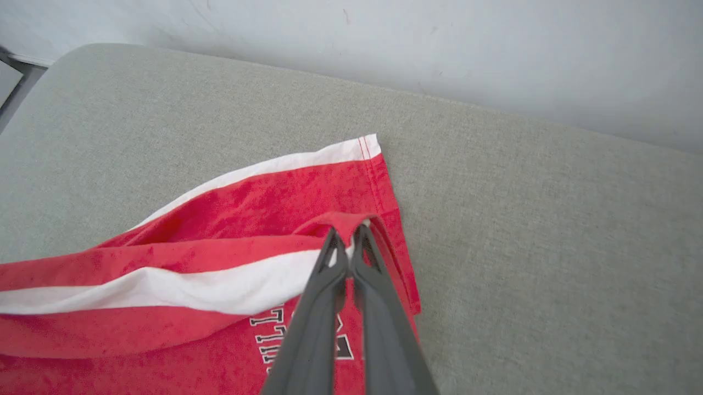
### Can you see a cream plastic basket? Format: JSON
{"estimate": false}

### Tell me the distance between the camera and the surface at x=611, y=378. Report lengths in cm. No need to be exact. Format: JSON
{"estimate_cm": 15}

### Measure the straight-line distance from the surface at x=539, y=346 to the surface at x=314, y=96. Report lengths in cm. No need to be exact. Format: JSON
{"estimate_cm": 29}

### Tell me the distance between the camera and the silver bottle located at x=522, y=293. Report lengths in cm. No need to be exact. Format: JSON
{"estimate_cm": null}

### please estimate depth for the garment located at x=231, y=219
Report lengths in cm. No need to be exact. Format: JSON
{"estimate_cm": 22}

